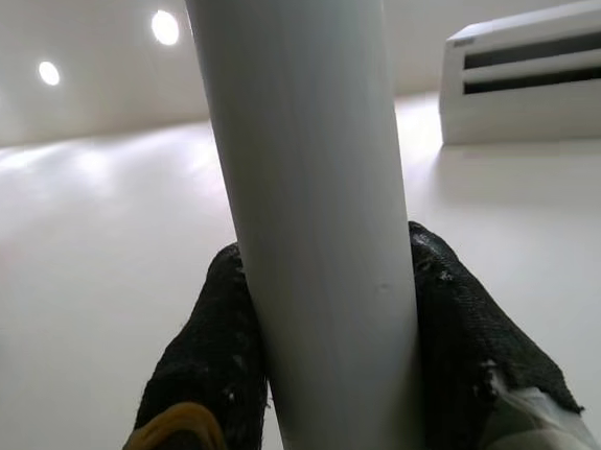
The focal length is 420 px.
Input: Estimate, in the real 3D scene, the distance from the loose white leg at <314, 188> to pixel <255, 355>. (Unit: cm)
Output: About 2.8 centimetres
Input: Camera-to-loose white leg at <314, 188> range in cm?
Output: About 5.9 centimetres
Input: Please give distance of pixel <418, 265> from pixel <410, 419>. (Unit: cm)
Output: About 2.5 centimetres
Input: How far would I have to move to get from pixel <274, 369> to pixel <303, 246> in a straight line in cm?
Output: About 2.3 centimetres
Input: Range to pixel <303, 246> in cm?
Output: About 6.2 centimetres
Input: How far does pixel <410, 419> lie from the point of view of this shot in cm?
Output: About 6.8 centimetres
